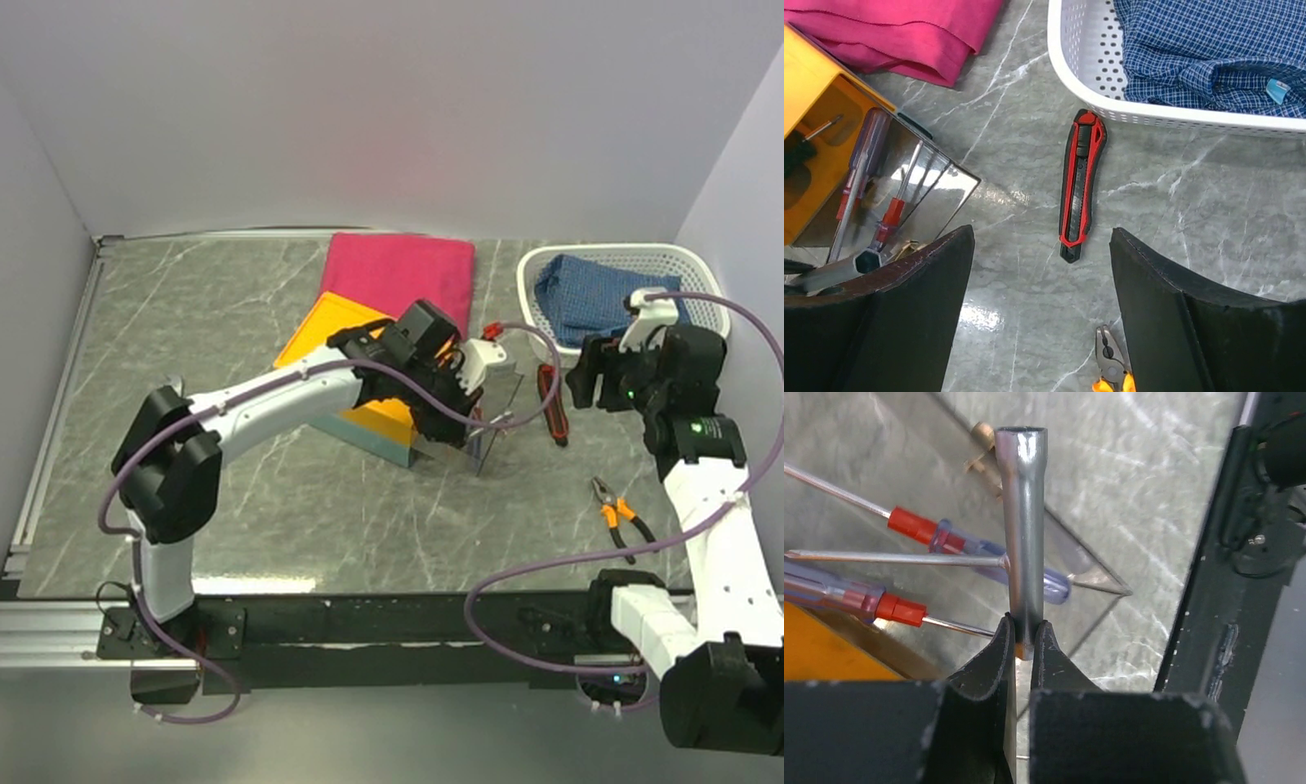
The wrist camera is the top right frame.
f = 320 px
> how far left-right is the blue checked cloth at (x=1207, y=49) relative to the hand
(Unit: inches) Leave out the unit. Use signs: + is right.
+6.1
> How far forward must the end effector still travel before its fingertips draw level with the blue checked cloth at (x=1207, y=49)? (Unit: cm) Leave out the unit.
22.4
